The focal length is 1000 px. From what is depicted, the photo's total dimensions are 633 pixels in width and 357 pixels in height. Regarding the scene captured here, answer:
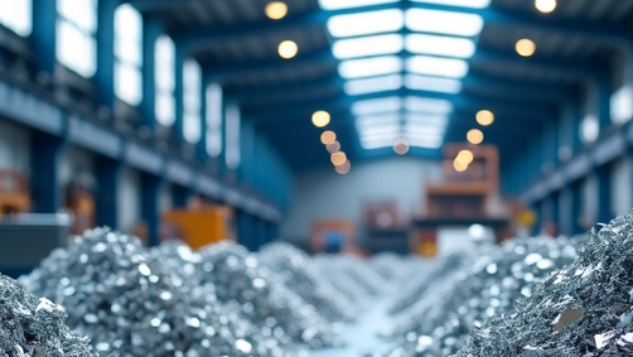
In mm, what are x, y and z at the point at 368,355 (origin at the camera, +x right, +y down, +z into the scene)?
(523, 1765, 9924)

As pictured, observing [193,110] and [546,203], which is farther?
[546,203]

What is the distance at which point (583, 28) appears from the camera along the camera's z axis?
95.9 ft

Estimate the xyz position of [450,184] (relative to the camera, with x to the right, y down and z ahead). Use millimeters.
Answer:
(4927, 233, 36648)

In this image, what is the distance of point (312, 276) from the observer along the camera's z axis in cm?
1780

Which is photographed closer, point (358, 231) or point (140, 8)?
point (140, 8)

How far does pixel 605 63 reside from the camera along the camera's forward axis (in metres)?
34.3

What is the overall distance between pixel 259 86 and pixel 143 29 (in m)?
10.7

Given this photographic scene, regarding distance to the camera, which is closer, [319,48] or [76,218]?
[76,218]

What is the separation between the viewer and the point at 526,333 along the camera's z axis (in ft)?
13.8

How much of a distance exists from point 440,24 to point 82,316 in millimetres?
24885

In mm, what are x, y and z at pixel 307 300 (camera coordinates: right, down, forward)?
(-155, 2011, 16405)

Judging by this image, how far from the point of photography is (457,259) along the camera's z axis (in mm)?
17957

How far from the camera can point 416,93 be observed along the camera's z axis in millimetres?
39897

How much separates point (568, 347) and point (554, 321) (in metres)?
0.21

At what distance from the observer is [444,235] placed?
32828 mm

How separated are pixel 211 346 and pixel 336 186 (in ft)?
163

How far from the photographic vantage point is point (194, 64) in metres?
35.1

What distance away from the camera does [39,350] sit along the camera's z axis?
4300 mm

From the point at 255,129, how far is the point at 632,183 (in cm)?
2060

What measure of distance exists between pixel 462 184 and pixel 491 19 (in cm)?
980

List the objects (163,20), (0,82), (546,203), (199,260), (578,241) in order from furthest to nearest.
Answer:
1. (546,203)
2. (163,20)
3. (0,82)
4. (199,260)
5. (578,241)

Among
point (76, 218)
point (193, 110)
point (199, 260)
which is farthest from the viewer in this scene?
point (193, 110)
